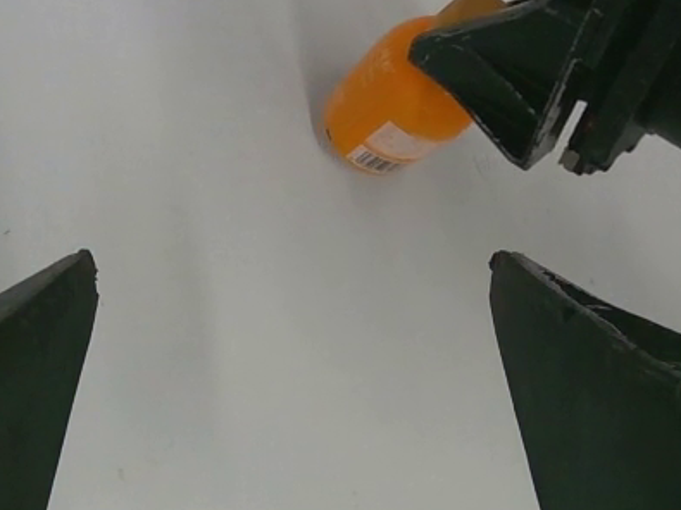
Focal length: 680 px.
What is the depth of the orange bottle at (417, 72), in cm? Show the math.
Physical size ≈ 6.3 cm
Endpoints: (392, 31), (456, 137)
Size in the image = √((456 - 392)² + (137 - 31)²) = 124 px
Distance = focal length × physical size / size in the image = 680 × 6.3 / 124 = 34.5 cm
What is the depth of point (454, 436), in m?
0.377
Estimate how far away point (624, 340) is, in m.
0.093
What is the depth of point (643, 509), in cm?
8.3
